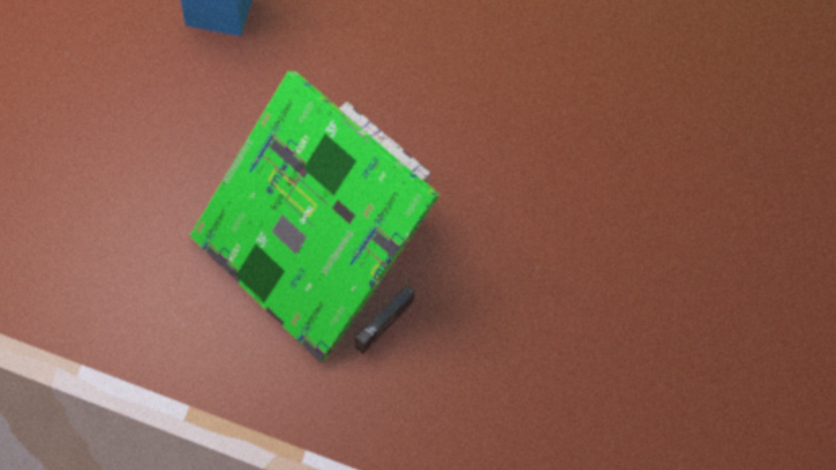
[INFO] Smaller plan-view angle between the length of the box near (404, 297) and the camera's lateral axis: 49°
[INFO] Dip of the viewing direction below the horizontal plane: 65°
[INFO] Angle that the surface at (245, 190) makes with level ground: 46°
